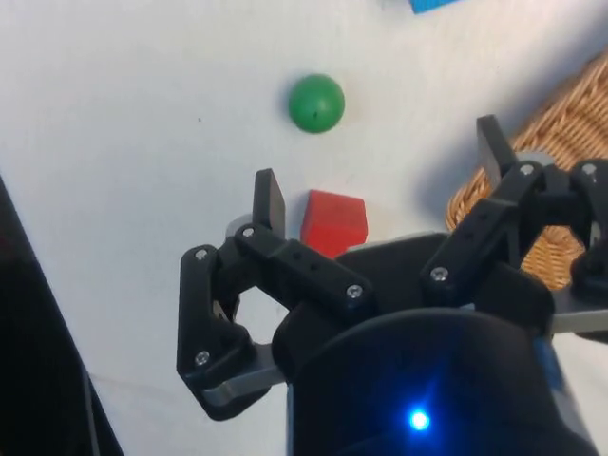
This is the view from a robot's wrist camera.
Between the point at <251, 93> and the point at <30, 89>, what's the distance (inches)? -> About 7 in, straight-line.
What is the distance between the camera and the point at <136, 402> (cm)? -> Estimated at 70 cm.
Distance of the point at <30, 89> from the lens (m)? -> Approximately 0.46 m.
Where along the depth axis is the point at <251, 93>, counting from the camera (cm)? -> Looks like 46 cm.
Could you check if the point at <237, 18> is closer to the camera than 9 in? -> No.
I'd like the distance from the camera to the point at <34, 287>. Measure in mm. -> Looks like 589 mm.
